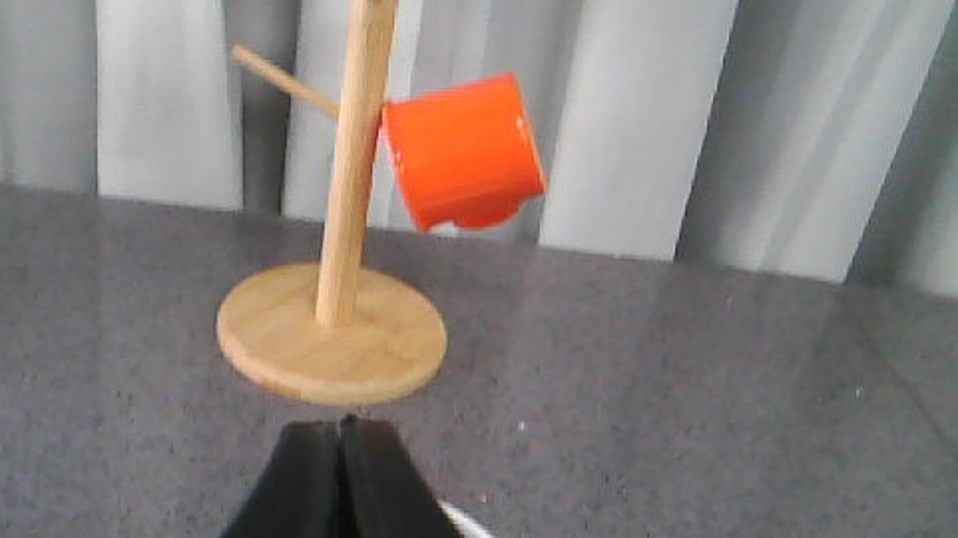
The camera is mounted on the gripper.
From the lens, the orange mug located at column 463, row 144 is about 47.2 cm away.
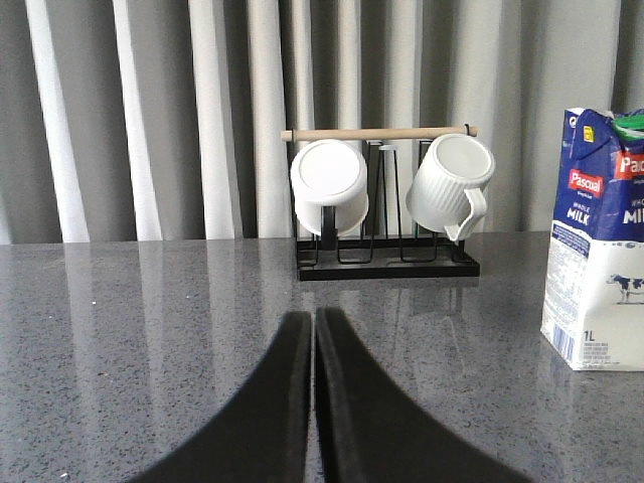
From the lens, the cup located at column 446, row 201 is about 56.3 cm away.
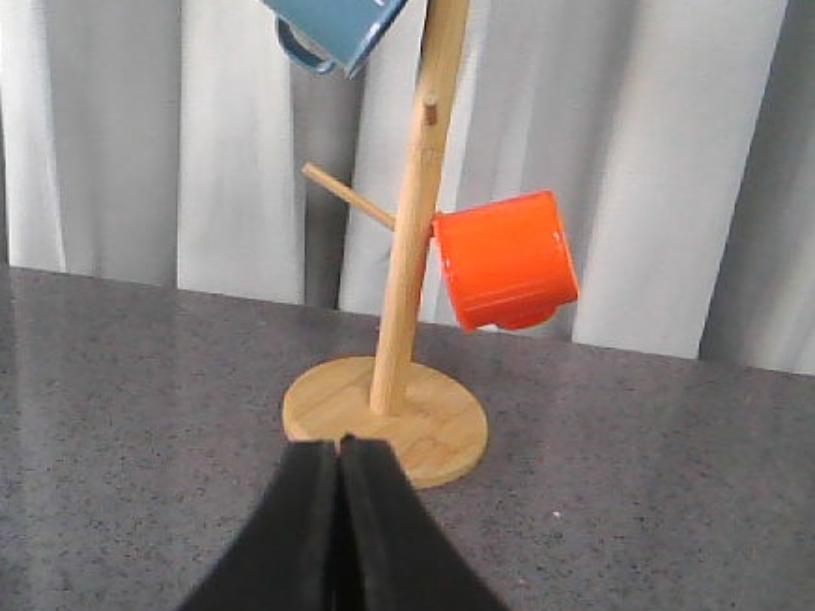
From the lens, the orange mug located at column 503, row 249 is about 50.1 cm away.
